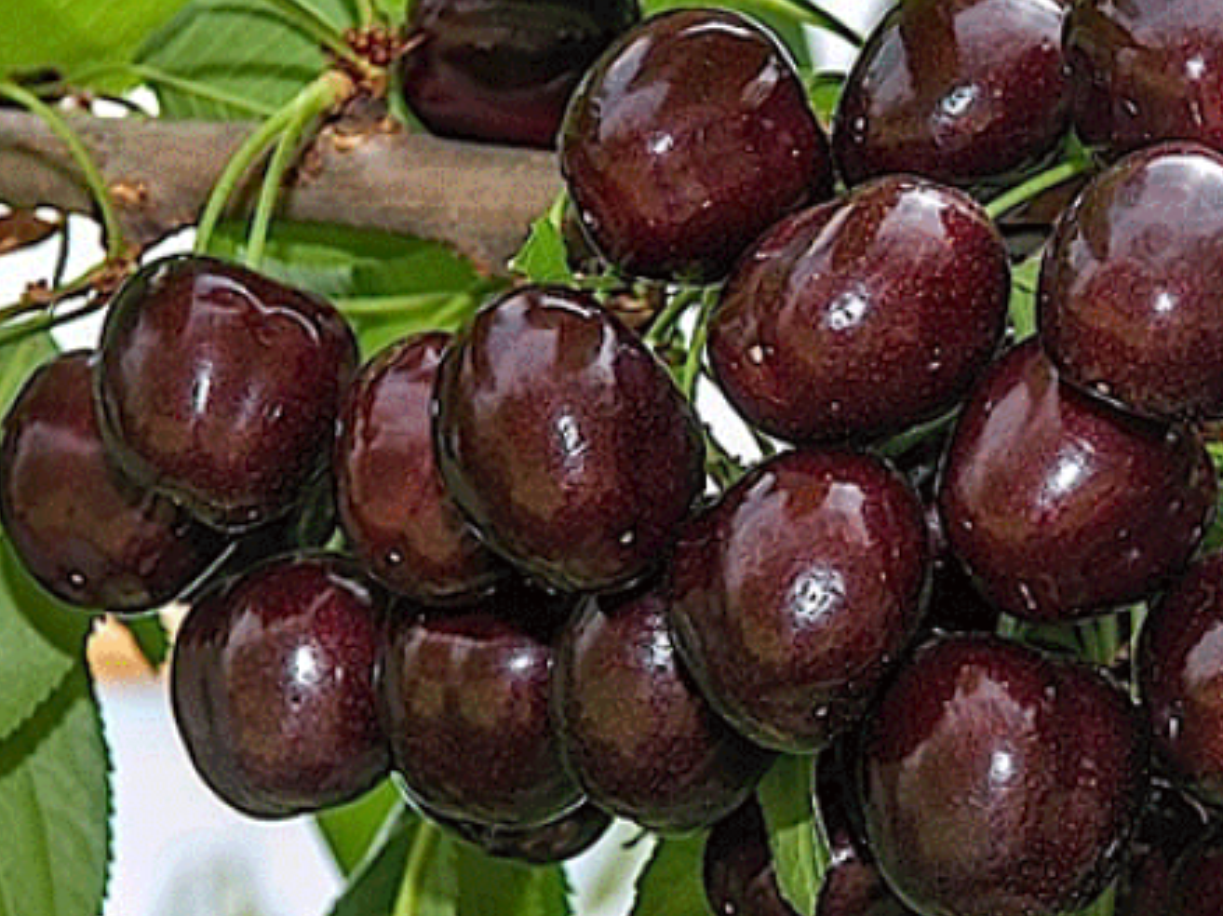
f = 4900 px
[request] Q: distance between the cluster of cherries at (1062, 515) and the dark red cherry at (568, 442) (m)? Just the number.
[reply] 0.044
[request] How far does the cherry at (864, 314) lie from the point of view of this shot (m)? Just the number.
[reply] 0.415
[request] Is the distance from the camera to the spot at (12, 54) greater than the distance to the dark red cherry at (568, 442)? Yes or no?
[reply] Yes
[request] Depth reading at the cluster of cherries at (1062, 515) (m)? Just the number.
[reply] 0.413
[request] how far apart the cherry at (864, 314) and the spot at (367, 168)
(Unit: m) Just the number.
[reply] 0.118
[request] In three-dimensional space, how far apart are the spot at (760, 691) and the spot at (26, 788) (m)? Just the number.
[reply] 0.171
[request] Please report how much more distance separates the camera from the spot at (367, 168) than from the spot at (760, 691). (Unit: m) Just the number.
[reply] 0.100
[request] What is the distance between the camera and the spot at (26, 788) (m)? Just the number.
[reply] 0.559
